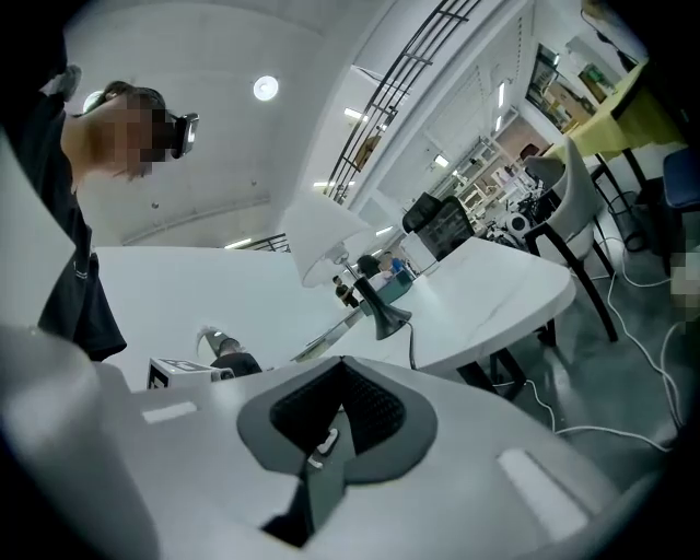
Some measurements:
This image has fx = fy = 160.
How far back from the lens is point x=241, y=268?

2.10 m

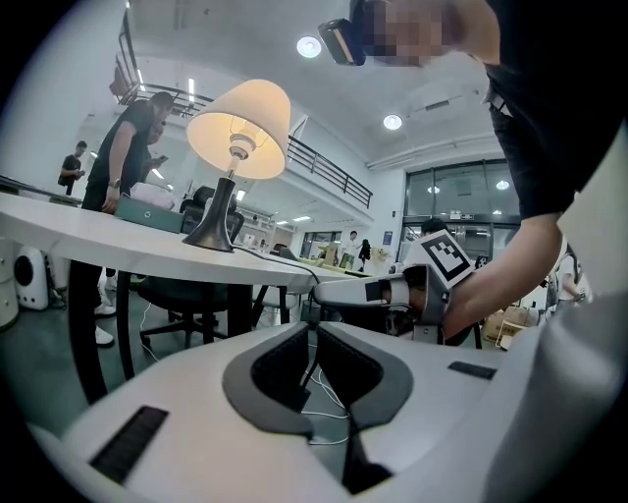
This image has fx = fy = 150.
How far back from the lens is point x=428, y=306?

0.11 m

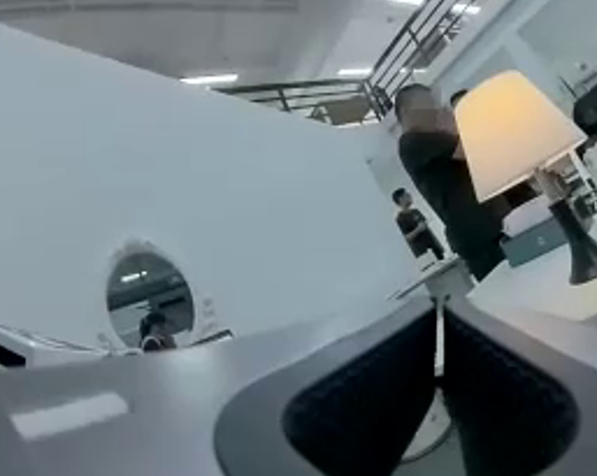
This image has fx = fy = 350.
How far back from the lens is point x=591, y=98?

1.02 m

